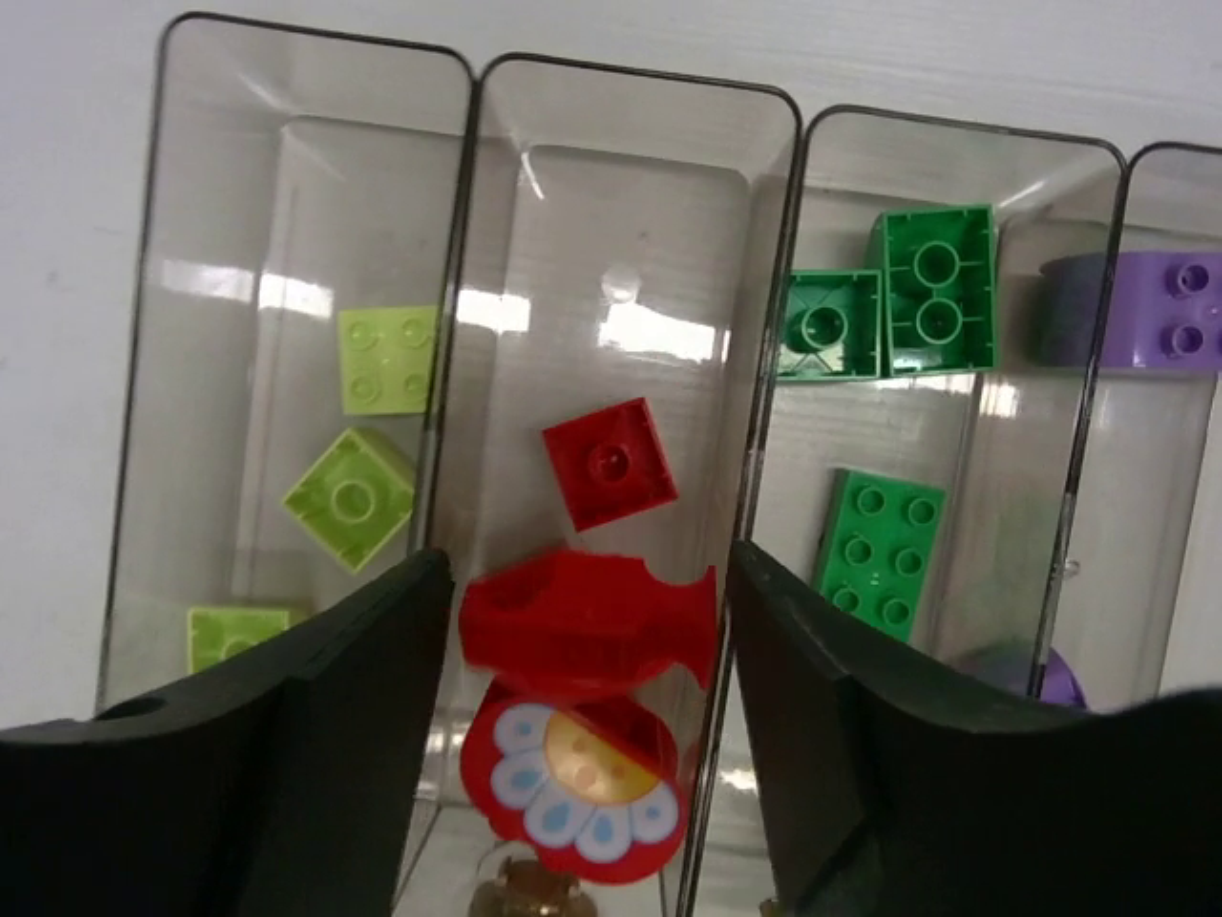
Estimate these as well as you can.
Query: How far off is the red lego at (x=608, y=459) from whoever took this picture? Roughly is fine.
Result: approximately 221 mm
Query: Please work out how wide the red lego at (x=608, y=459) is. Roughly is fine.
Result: approximately 31 mm
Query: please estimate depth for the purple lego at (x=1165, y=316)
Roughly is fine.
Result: approximately 200 mm
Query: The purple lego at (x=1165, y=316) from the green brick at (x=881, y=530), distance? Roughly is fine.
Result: approximately 95 mm
